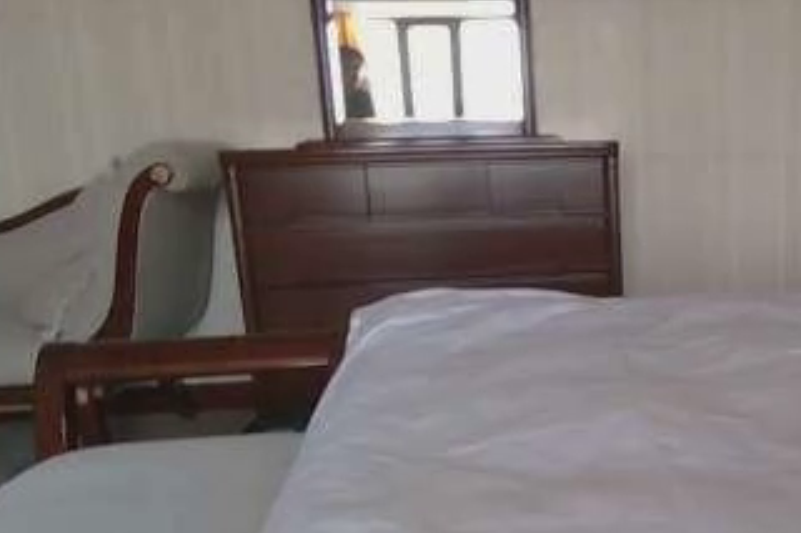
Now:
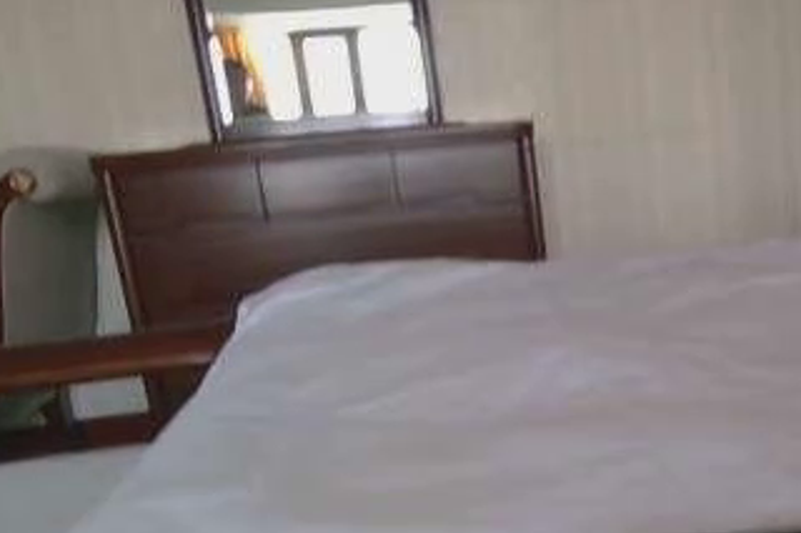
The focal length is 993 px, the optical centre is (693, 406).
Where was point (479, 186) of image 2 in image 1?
[565, 198]
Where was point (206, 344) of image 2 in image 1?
[322, 349]
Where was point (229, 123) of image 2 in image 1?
[340, 123]
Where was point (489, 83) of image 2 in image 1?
[581, 99]
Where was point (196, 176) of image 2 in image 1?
[309, 174]
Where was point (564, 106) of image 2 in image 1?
[650, 124]
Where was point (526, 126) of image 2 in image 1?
[613, 146]
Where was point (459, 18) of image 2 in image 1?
[558, 37]
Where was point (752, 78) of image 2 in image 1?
out of view
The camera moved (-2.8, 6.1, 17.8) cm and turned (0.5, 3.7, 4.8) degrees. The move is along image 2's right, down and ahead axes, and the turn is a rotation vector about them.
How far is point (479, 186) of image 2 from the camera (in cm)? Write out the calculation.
In image 1: (565, 198)
Lens distortion: small
Without the rotation = (565, 198) rotated by (-0.5, -3.7, -4.8) degrees = (483, 219)
Parallax in y = 219 - 186 = 33 px
Pixels from centre = 219 - 406 = -187 px
Depth = (focal length * move down - pixels from centre * move ahead) / parallax = (993 * 6.1 - (-187) * 17.8) / 33 = (6057.3 - (-3328.6)) / 33 = 9385.9 / 33 = 284.4 cm
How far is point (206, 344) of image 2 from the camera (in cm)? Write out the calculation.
In image 1: (322, 349)
Lens distortion: small
Without the rotation = (322, 349) rotated by (-0.5, -3.7, -4.8) degrees = (244, 391)
Parallax in y = 391 - 344 = 47 px
Pixels from centre = 391 - 406 = -15 px
Depth = (focal length * move down - pixels from centre * move ahead) / parallax = (993 * 6.1 - (-15) * 17.8) / 47 = (6057.3 - (-267)) / 47 = 6324.3 / 47 = 134.6 cm
